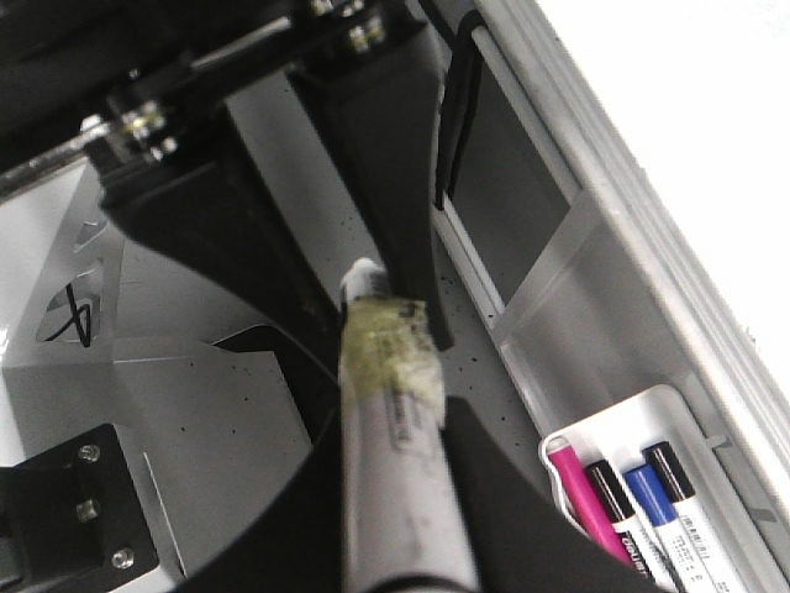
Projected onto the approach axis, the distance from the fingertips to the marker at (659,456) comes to 192mm.
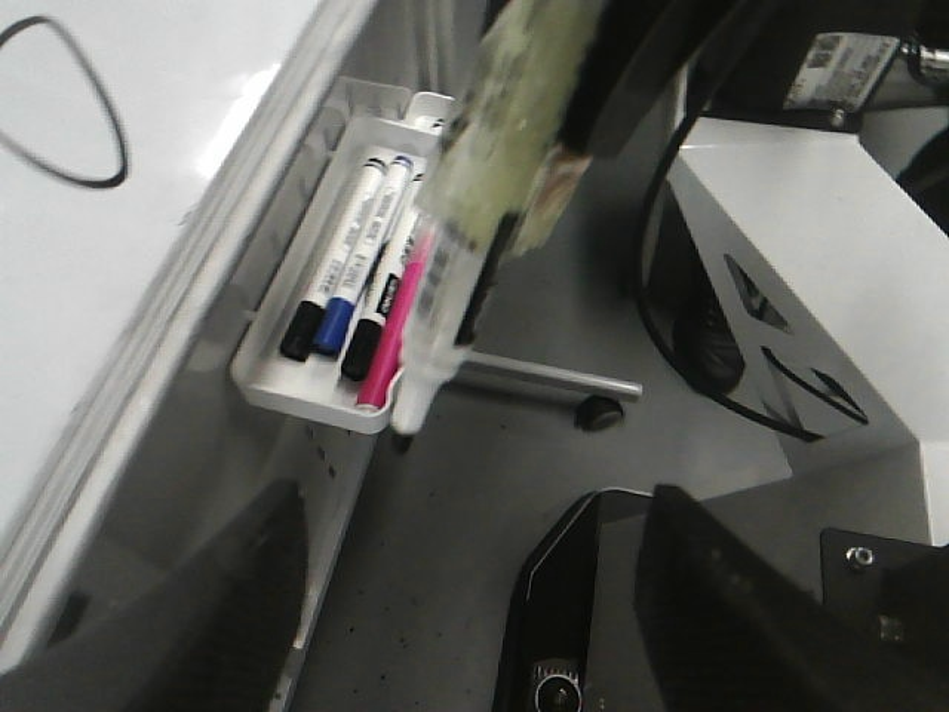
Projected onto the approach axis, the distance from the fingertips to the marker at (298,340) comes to 276mm.
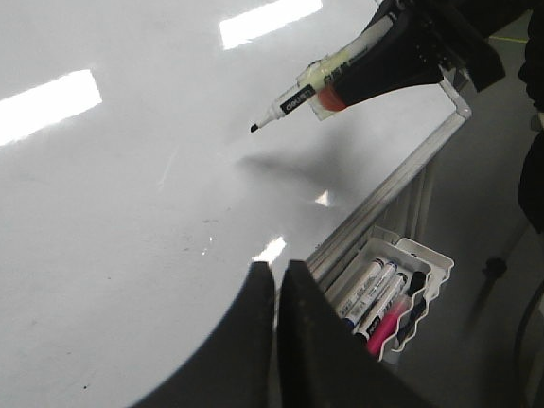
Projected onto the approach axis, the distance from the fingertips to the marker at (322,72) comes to 241mm.
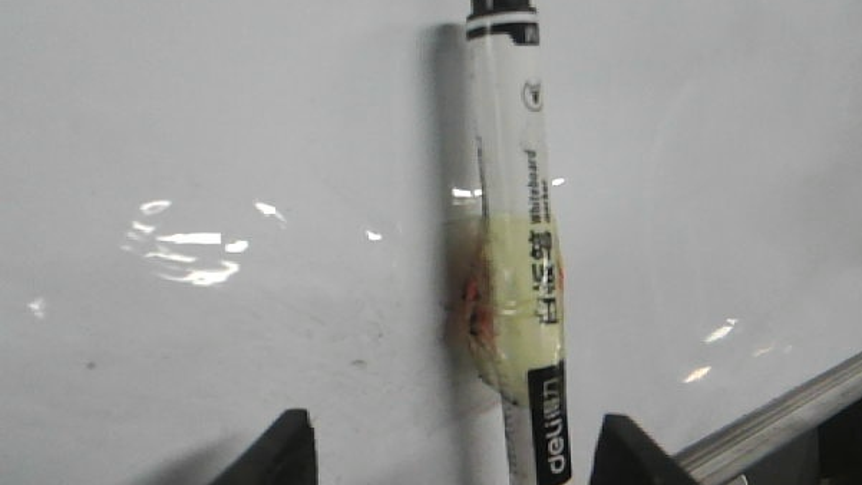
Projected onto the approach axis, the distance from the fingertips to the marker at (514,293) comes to 42mm.
